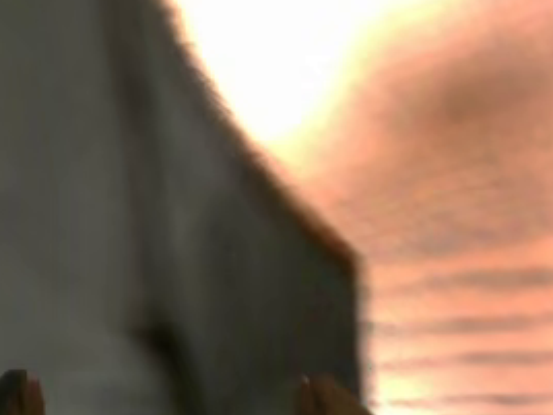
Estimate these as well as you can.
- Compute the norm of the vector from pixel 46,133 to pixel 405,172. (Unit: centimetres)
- About 8.8cm, straight-line.
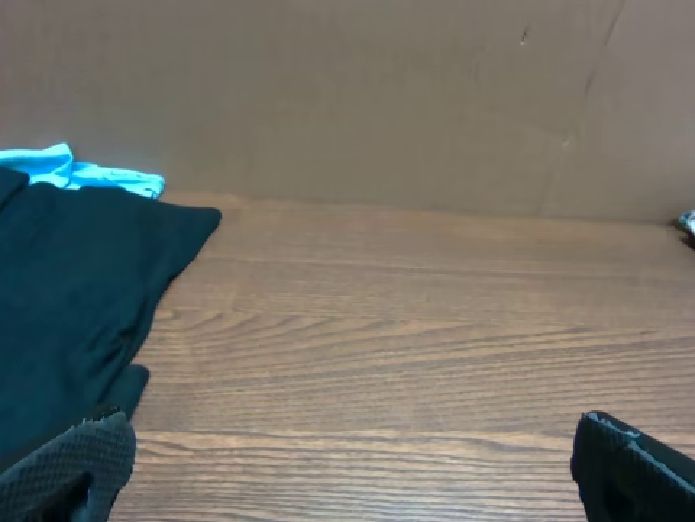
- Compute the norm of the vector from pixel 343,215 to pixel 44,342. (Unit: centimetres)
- About 35.4cm, straight-line.
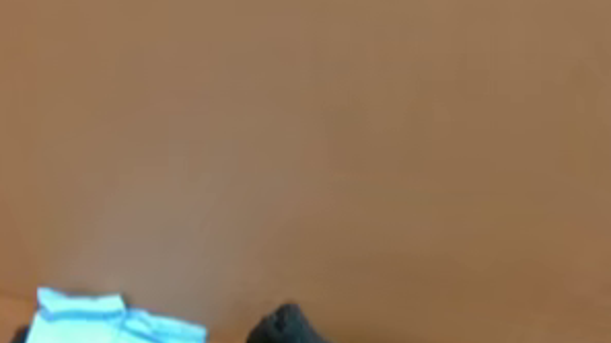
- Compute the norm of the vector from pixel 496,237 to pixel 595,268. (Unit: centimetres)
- About 10.2cm, straight-line.
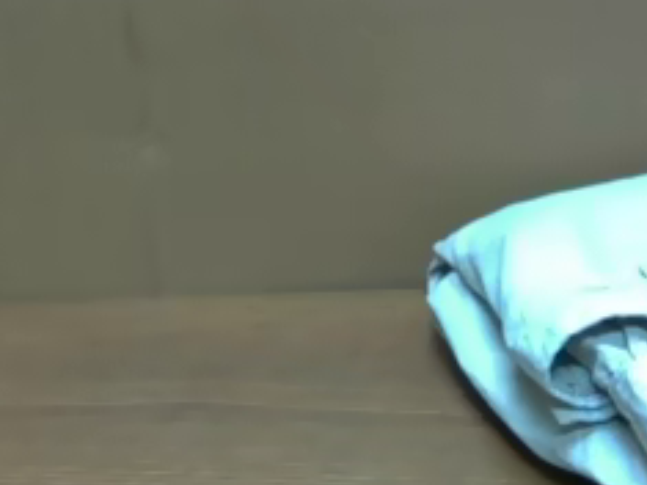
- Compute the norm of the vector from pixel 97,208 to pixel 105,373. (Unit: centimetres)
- About 13.3cm, straight-line.
